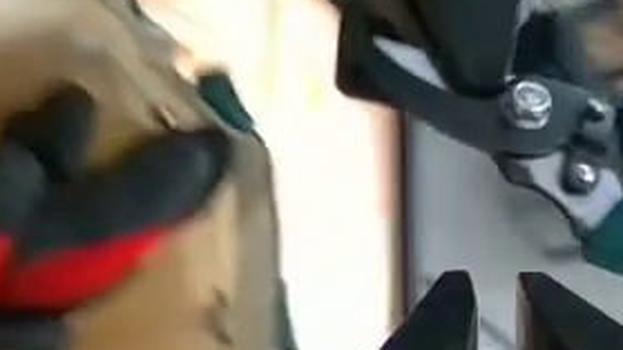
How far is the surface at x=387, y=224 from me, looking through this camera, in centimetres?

approximately 67.4 centimetres

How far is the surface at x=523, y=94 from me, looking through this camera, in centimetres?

approximately 17.0 centimetres

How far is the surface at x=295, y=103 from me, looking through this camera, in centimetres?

approximately 61.7 centimetres

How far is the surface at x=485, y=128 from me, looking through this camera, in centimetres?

approximately 17.1 centimetres

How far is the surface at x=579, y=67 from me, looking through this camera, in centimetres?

approximately 371.8 centimetres

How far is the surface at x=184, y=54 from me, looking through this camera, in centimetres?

approximately 27.6 centimetres

